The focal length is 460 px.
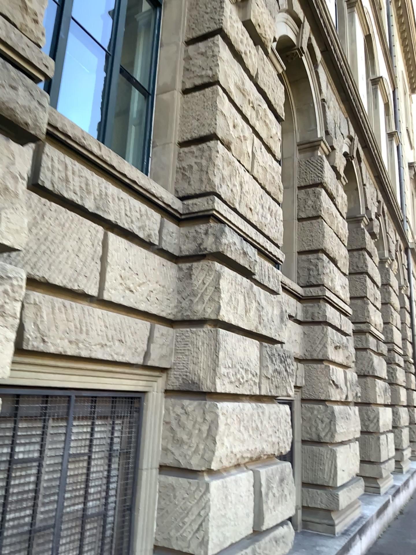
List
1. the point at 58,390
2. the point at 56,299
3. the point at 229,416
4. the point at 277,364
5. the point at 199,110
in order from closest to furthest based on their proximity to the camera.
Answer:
the point at 56,299 → the point at 58,390 → the point at 229,416 → the point at 199,110 → the point at 277,364

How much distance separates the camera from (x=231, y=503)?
132 inches

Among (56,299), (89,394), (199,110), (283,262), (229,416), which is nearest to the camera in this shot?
(56,299)

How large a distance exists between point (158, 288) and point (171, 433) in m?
1.02

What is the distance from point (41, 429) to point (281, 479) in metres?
2.32

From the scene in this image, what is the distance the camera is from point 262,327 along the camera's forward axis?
13.3 ft

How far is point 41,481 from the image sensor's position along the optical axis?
2611 mm

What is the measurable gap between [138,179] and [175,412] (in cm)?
163

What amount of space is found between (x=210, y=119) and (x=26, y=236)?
2085mm

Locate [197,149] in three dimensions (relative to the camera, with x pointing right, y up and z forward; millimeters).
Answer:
(-82, 1002, 3787)

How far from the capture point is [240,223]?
3994mm

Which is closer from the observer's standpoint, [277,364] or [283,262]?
[277,364]

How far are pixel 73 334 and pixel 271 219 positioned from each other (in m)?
2.63

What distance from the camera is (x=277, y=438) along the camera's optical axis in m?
4.03

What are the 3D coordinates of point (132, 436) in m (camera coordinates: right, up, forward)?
(-0.51, -1.12, 3.16)

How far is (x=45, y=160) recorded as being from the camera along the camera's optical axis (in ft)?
8.03

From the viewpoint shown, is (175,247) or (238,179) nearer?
(175,247)

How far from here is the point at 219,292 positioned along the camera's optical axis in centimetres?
345

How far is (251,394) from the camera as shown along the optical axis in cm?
360

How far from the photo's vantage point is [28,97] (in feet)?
6.43

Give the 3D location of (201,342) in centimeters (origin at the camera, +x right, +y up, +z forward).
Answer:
(-4, -50, 325)

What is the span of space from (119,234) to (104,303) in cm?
48

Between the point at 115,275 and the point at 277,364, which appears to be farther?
the point at 277,364
